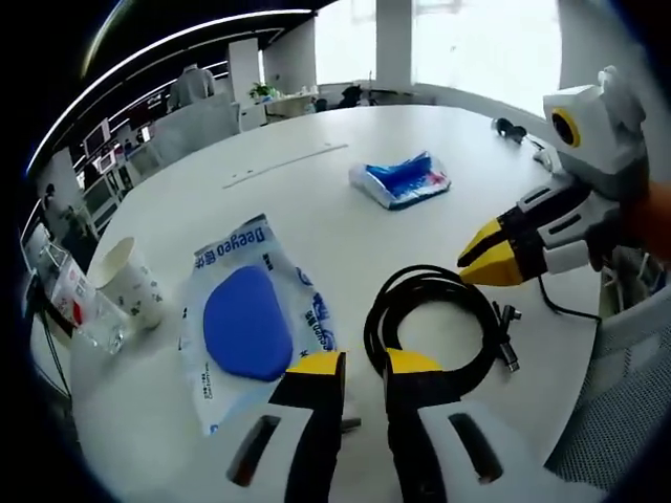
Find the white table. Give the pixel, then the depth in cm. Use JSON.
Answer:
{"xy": [294, 199], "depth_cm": 30.1}

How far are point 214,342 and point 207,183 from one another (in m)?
0.40

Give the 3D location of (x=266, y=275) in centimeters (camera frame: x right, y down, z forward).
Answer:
(-8.2, 1.6, 19.4)

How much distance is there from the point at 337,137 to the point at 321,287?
480 mm

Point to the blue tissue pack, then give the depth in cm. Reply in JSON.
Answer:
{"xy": [402, 179], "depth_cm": 30.1}

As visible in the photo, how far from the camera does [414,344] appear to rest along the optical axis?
15.4 centimetres

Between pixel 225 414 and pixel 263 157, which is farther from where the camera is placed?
pixel 263 157

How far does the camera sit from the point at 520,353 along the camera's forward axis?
13.6 cm

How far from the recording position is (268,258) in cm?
20.7

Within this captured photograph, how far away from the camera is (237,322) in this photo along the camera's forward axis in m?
0.16

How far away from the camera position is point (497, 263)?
0.12 meters

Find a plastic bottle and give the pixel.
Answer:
[73, 307]

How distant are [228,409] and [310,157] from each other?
44.2cm

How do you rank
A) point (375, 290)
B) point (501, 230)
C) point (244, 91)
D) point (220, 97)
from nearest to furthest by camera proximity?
1. point (501, 230)
2. point (375, 290)
3. point (220, 97)
4. point (244, 91)

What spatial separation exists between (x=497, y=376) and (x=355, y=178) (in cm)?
29.7

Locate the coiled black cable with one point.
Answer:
(435, 318)

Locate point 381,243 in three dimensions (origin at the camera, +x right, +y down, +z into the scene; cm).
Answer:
(2.6, -1.5, 23.3)

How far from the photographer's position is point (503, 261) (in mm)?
121

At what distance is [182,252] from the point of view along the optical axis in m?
0.23

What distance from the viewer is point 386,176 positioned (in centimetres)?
28.6

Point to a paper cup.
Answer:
(130, 292)

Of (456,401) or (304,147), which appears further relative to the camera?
(304,147)
